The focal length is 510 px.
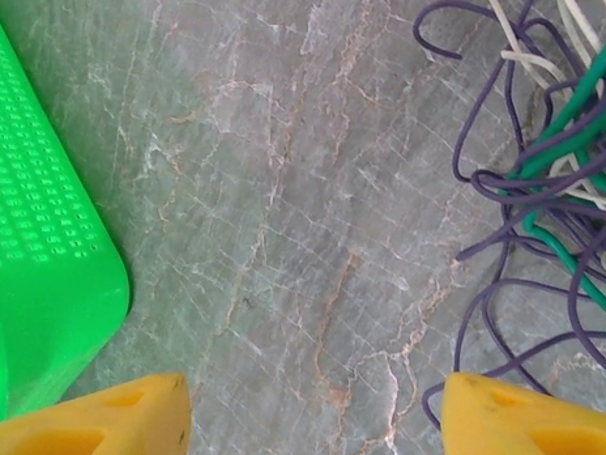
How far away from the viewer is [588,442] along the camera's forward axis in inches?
2.81

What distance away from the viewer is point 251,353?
25.9 centimetres

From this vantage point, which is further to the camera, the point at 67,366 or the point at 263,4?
the point at 67,366

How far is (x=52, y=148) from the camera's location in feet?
1.05

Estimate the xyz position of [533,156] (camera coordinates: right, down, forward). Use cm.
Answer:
(6.8, -2.1, 14.8)

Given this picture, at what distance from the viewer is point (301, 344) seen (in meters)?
0.24

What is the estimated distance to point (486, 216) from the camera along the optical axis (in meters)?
0.17

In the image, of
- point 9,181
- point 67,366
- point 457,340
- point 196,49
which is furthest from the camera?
point 67,366

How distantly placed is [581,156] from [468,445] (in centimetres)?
9.8

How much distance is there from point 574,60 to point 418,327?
0.11 metres

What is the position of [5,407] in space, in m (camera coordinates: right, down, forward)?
(-0.132, 0.080, 0.233)

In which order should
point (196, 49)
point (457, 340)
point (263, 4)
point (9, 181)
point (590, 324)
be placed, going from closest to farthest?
point (590, 324)
point (457, 340)
point (263, 4)
point (196, 49)
point (9, 181)

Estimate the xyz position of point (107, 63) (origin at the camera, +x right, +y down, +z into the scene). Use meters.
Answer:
(-0.115, -0.097, 0.298)

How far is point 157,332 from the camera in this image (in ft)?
1.01

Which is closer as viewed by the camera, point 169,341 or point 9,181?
point 9,181

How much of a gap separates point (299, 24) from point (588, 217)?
134 millimetres

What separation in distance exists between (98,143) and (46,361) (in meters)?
0.13

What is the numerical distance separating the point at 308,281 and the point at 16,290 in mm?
136

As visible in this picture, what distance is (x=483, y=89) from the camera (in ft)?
0.55

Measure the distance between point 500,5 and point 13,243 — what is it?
0.24 meters

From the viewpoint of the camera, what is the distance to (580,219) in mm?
150

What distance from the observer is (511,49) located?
0.527 feet

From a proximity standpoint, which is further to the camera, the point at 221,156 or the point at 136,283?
the point at 136,283
